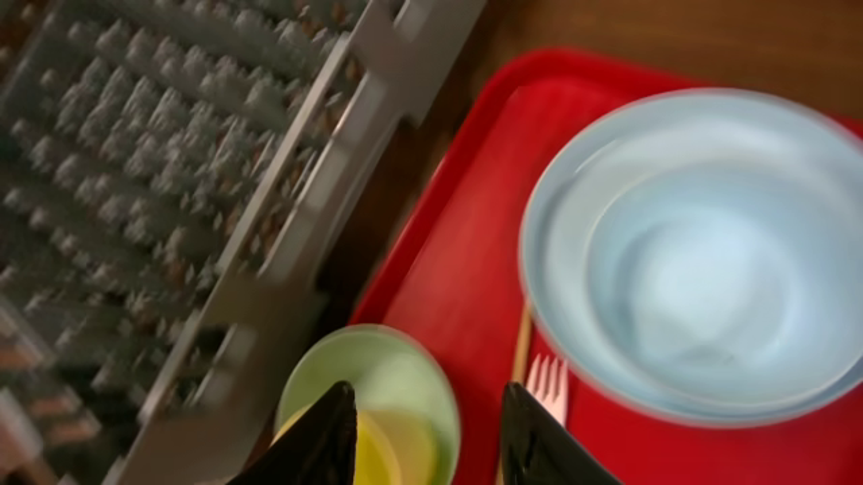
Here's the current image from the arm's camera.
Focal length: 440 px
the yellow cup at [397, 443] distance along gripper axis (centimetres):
9.5
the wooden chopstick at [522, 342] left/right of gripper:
right
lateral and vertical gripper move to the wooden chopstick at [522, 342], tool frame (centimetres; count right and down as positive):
[5.8, 9.8]
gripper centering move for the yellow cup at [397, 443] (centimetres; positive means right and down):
[-1.6, 12.3]
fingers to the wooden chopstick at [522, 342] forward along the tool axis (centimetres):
14.9
